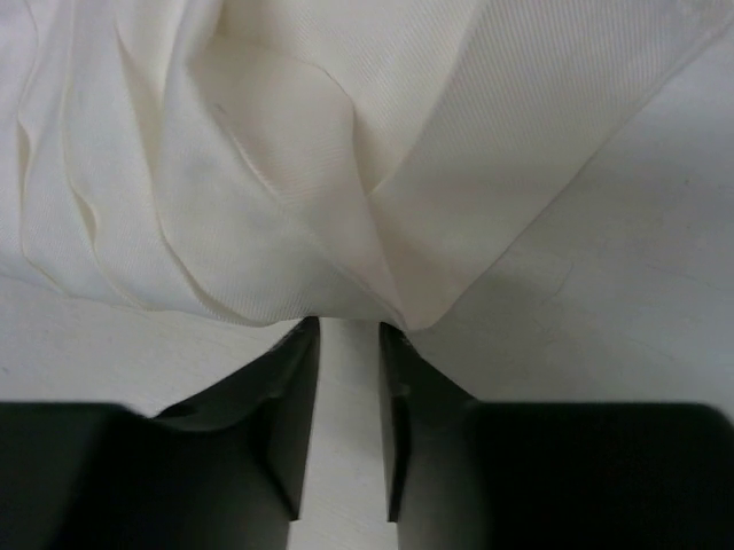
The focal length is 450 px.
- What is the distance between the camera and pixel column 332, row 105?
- 12.7 cm or so.
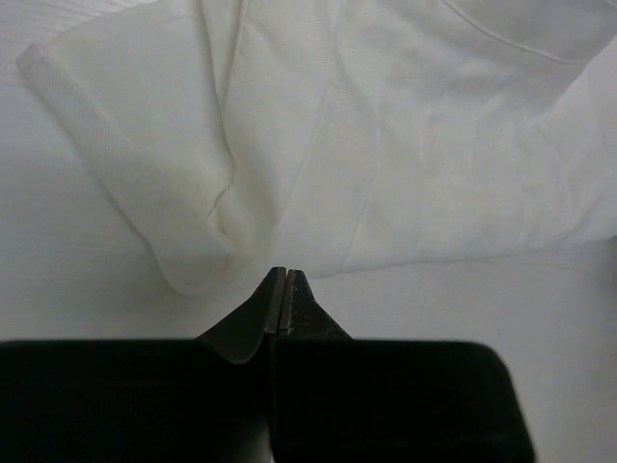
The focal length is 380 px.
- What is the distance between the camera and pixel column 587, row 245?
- 32.7 cm or so.
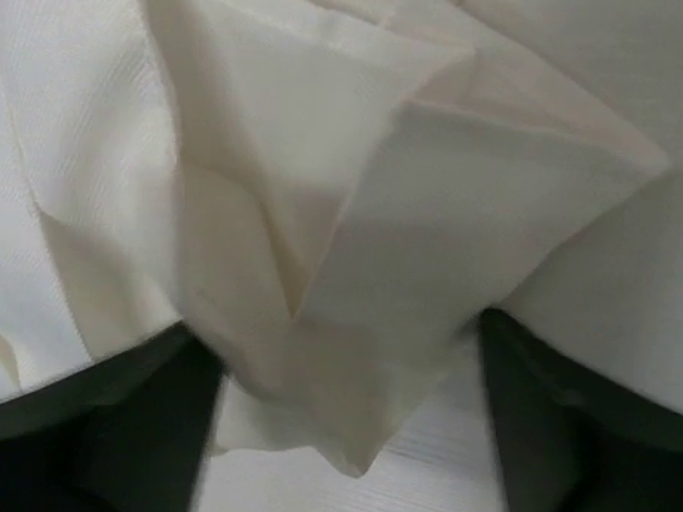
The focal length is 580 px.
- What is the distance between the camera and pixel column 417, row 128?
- 10.2 cm or so.
